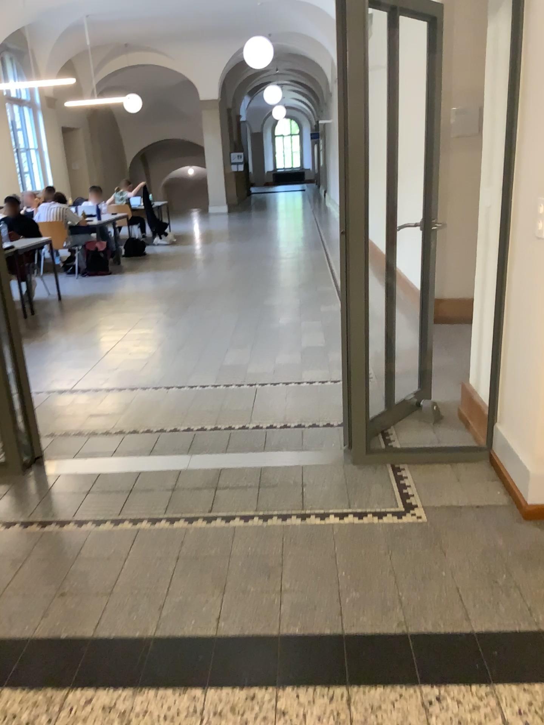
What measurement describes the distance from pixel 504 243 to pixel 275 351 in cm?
228

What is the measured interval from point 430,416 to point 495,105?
1596 millimetres

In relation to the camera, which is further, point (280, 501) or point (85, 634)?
point (280, 501)

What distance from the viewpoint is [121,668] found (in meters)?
1.81

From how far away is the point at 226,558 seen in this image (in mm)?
2291

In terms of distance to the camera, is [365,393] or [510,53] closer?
[510,53]

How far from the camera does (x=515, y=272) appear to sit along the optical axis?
100.0 inches

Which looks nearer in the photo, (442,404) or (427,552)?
(427,552)

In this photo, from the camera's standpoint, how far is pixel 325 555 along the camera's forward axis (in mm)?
2275

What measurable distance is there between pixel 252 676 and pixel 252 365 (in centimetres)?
281

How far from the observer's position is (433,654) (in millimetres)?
1797

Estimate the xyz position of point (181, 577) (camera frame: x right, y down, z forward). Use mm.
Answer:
(-325, 811, 2193)

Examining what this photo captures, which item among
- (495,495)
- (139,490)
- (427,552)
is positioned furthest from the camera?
(139,490)

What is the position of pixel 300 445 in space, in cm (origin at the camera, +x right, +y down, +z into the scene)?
(16, 47, 317)

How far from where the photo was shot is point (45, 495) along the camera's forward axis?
2793 millimetres

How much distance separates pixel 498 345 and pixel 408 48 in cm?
173

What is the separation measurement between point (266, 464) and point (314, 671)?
1285 millimetres

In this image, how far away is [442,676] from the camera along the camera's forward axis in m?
1.72

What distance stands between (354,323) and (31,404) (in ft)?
5.87

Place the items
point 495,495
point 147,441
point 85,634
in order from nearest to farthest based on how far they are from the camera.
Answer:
point 85,634 → point 495,495 → point 147,441

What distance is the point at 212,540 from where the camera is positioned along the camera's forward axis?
2396mm

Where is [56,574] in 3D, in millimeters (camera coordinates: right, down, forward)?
(-793, 817, 2238)

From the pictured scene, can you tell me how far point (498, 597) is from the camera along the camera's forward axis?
201 cm
